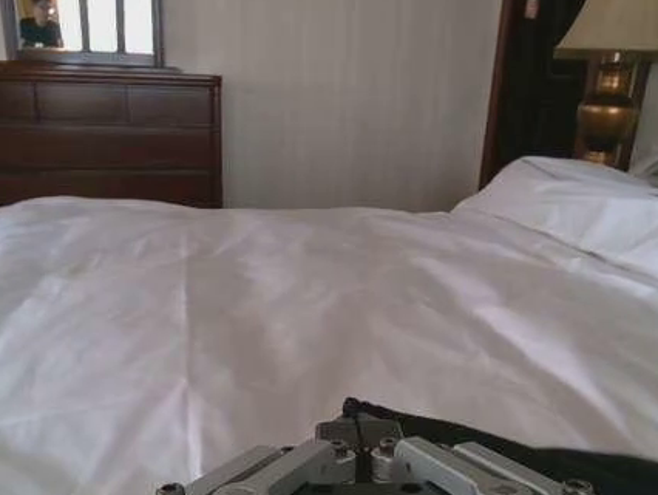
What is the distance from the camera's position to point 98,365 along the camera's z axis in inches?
23.13

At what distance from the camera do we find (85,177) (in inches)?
98.34

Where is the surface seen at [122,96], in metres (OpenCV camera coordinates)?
(-0.826, -0.601, 2.474)

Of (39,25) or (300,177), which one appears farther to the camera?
(300,177)

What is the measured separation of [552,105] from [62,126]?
7.604 feet

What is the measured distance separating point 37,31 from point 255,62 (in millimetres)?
966

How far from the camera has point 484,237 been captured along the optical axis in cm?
122.1

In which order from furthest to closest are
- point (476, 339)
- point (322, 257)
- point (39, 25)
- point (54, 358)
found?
point (39, 25) → point (322, 257) → point (476, 339) → point (54, 358)

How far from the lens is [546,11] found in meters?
3.089

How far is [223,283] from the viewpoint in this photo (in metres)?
0.824

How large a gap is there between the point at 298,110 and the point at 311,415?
272.3 centimetres

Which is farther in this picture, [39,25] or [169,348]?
[39,25]

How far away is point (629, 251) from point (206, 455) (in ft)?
2.805

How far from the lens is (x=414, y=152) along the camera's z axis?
3335 mm

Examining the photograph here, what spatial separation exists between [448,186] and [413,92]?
1.827 ft

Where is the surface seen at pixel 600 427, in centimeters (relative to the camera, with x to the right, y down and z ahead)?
(24.0, 15.9, 53.0)

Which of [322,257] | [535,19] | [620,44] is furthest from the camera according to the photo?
[535,19]

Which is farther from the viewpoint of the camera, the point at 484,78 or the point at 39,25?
the point at 484,78

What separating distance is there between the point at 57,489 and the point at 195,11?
2.789 meters

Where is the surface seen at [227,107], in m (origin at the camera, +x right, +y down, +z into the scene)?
(-0.493, -0.678, 3.022)

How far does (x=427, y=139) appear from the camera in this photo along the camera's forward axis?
3334 mm

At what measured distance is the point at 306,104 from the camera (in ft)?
10.231

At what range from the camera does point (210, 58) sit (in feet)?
9.649
